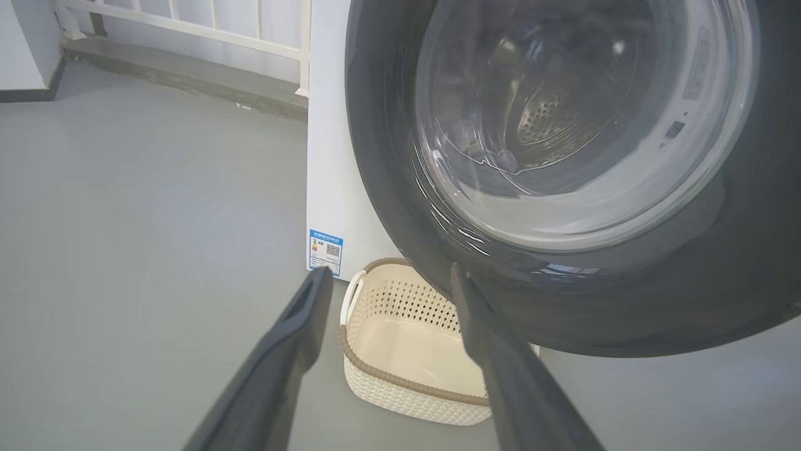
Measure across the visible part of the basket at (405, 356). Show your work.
True size ≈ 23.8 cm
Endpoints: (367, 265), (432, 421)
Size in pixels = √((432 − 367)² + (421 − 265)²) = 169 px
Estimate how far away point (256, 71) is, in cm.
117.7
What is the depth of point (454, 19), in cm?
34.3
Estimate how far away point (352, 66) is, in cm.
35.2
